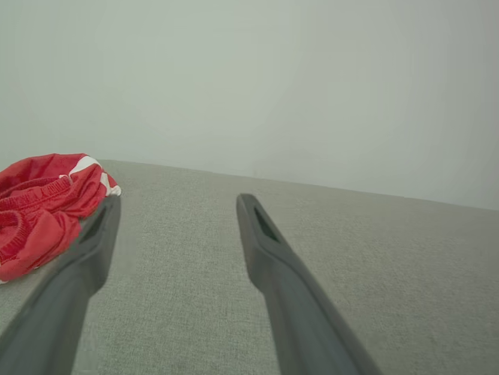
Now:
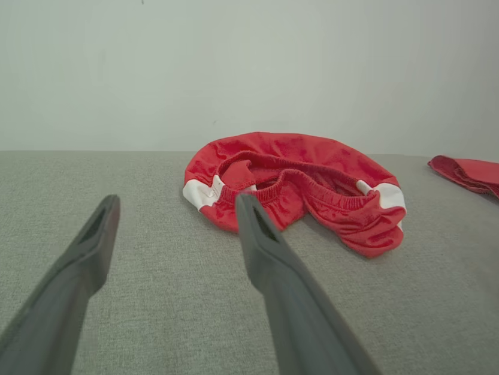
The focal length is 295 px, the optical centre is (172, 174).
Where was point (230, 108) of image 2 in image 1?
[334, 142]
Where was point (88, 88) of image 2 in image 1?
[198, 112]
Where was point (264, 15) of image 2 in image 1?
[382, 53]
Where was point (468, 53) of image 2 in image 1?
out of view
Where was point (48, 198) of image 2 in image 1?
[170, 206]
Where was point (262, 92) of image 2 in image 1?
[371, 129]
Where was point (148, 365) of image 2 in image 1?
[263, 361]
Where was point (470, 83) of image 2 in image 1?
out of view
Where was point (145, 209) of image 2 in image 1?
hidden
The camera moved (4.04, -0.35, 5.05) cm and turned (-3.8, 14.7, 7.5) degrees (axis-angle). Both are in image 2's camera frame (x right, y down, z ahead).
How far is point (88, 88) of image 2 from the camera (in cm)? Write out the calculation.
Same point in image 1: (198, 112)
Lens distortion: small
Corrected for the turn = (198, 112) rotated by (3.8, -14.7, -7.5) degrees = (112, 92)
Disparity in x = 112 - 88 = 24 px
Pixels from centre = 112 - 172 = -60 px
Depth = (focal length · move right - pixels from centre · move ahead) / disparity = (295 · 4.04 - (-60) · 5.05) / 24 = (1191.8 - (-303)) / 24 = 1494.8 / 24 = 62.3 cm
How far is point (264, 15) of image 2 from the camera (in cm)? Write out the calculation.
Same point in image 1: (382, 53)
Lens distortion: too large to triangulate
Depth ≈ 60.2 cm
